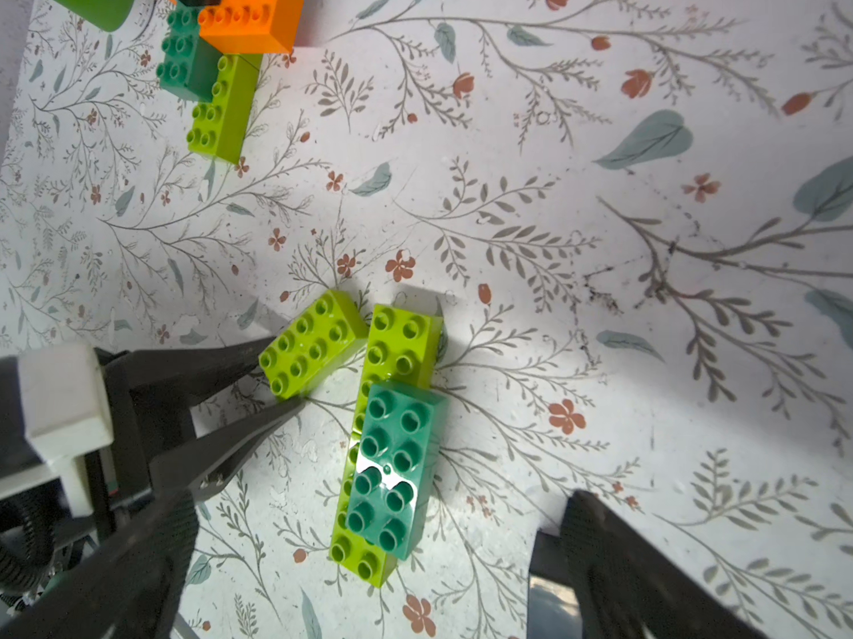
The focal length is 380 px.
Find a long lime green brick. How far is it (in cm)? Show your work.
Location: (317, 344)
Edge pixels: (270, 384), (357, 308)
Span in pixels = sqrt((357 - 270)**2 + (384 - 308)**2) = 116 px
Physical span ~ 6.6 cm
Distance from the camera = focal length * physical span / span in pixels = 380 * 6.6 / 116 = 21.6 cm
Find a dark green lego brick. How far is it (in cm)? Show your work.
Location: (187, 71)
Edge pixels: (161, 47), (219, 59)
Span in pixels = sqrt((219 - 161)**2 + (59 - 47)**2) = 59 px
Physical span ~ 3.8 cm
Distance from the camera = focal length * physical span / span in pixels = 380 * 3.8 / 59 = 24.5 cm
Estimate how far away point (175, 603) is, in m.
0.088
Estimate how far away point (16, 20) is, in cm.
49.5
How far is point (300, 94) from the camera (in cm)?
25.5
